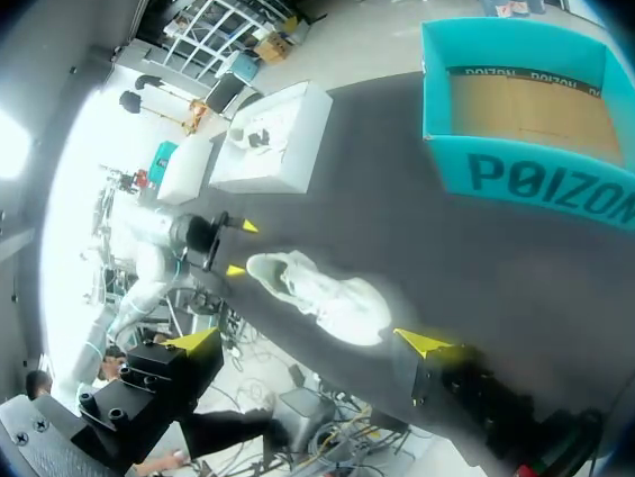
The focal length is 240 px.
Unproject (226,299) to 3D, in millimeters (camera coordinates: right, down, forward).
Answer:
(-287, 193, 695)

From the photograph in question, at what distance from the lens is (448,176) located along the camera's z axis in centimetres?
29.9

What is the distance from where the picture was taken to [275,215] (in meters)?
0.617

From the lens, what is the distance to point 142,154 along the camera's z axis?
3.140 meters

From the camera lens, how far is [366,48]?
1622mm

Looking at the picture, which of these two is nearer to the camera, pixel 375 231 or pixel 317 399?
pixel 375 231

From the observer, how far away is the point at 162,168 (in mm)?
1422

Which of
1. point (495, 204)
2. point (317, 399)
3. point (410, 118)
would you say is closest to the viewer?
point (495, 204)

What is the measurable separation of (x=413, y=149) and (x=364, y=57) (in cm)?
187.7

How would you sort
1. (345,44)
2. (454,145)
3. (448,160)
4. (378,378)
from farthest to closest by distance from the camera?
(345,44) > (378,378) > (448,160) > (454,145)

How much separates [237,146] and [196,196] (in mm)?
454

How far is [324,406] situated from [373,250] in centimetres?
105.3

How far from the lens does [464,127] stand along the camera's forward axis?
0.339 metres

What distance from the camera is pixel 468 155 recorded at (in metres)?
0.228

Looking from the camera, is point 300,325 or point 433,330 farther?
point 300,325

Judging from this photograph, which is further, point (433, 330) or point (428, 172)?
point (428, 172)

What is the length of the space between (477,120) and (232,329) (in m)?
2.127

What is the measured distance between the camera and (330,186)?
518 mm

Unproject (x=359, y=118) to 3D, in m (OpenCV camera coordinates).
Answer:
(0.100, -0.284, 0.507)

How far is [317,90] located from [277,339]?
63.0cm

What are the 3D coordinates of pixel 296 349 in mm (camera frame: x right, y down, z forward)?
(-46, 244, 483)

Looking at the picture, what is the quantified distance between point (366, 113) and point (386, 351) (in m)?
0.505

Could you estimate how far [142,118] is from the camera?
2969mm
